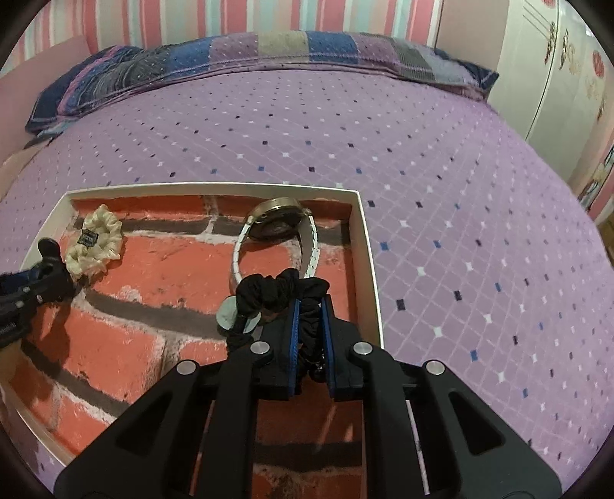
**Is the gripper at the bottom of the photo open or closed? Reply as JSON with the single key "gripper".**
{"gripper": "closed"}

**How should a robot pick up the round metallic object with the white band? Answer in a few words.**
Gently, by its band

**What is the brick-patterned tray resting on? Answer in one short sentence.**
The tray is resting on a purple patterned bed cover.

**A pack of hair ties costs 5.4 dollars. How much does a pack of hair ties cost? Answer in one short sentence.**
A pack of hair ties costs 5.4 dollars.

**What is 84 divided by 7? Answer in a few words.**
Twelve

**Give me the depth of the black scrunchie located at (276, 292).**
~4.2 inches

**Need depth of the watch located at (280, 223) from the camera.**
~6.3 inches

